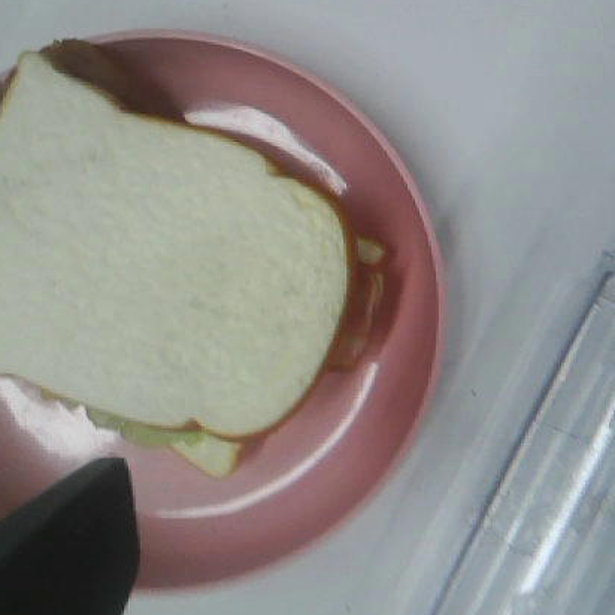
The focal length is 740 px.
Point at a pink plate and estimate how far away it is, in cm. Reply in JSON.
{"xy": [5, 442], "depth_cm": 28.4}
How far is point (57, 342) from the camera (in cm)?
26.1
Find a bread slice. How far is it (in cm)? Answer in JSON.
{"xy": [135, 267], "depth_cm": 25.9}
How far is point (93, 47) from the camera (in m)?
0.260
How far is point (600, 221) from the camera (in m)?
0.305
